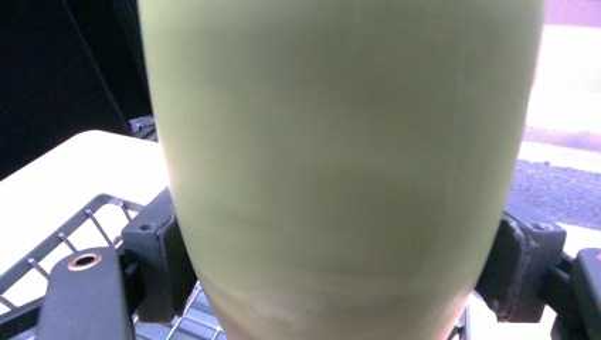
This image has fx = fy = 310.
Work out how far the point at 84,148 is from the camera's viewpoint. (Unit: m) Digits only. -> 0.45
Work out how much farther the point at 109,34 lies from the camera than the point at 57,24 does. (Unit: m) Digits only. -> 0.18
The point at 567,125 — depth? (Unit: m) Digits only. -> 1.46
